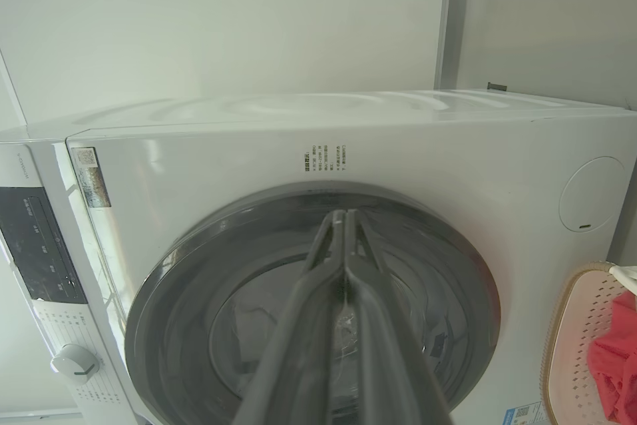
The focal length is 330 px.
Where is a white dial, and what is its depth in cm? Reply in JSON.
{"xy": [73, 362], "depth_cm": 43.5}
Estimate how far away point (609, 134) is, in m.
0.422
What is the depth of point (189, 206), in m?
0.375
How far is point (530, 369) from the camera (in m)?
0.558
